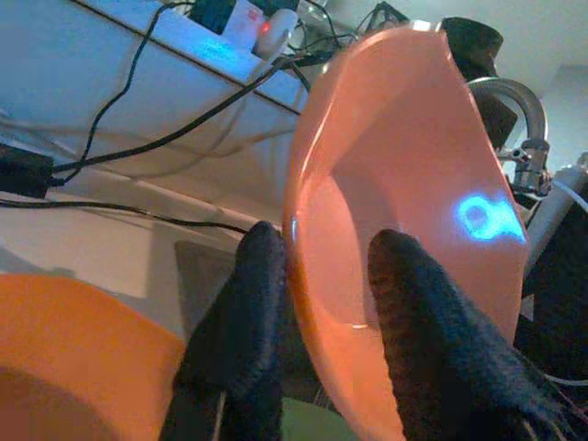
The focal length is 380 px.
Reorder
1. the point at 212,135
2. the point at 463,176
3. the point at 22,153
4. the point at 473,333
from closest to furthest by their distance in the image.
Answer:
the point at 473,333
the point at 463,176
the point at 22,153
the point at 212,135

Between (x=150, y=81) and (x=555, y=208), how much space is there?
0.658 meters

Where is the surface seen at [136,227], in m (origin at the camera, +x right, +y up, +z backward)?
(-0.190, -0.003, -0.438)

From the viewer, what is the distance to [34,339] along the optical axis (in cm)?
22.1

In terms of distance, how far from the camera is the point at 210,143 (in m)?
0.481

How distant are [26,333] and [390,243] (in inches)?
9.21

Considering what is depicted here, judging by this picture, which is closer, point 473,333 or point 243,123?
point 473,333

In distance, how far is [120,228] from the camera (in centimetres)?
41.9

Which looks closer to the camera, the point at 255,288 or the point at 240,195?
the point at 255,288

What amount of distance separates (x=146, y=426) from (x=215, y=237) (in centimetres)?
32.5

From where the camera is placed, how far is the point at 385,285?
0.285ft

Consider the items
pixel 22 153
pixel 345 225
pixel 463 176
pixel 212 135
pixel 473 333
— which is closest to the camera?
pixel 473 333

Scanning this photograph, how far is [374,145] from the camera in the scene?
7.17 inches

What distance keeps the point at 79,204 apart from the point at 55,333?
22.5 centimetres

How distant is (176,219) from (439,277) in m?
0.469

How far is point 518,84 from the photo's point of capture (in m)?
0.421

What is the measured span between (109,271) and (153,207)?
160mm

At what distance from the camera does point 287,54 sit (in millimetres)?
478

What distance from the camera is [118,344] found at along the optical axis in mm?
244

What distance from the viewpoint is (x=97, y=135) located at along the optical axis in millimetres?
426

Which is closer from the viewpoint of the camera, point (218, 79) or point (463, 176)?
point (463, 176)

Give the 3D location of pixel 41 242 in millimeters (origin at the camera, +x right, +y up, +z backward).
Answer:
(-229, -15, -331)

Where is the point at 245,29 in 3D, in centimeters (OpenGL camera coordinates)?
(-6.9, 25.8, -48.8)
